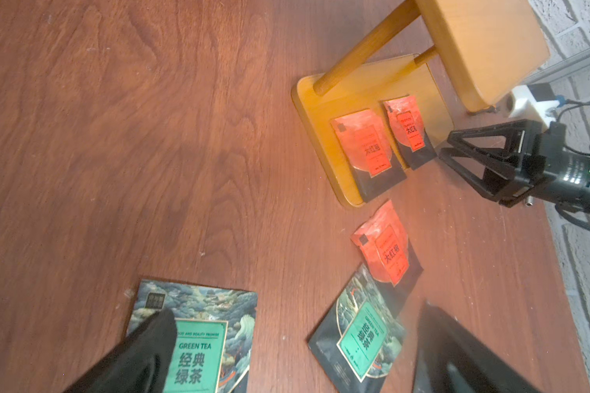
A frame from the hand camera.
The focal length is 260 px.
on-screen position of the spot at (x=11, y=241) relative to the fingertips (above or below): above
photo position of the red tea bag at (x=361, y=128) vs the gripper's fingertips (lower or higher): higher
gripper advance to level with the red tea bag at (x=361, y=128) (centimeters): 21.9
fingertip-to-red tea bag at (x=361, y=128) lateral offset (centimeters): 6.9 to the right
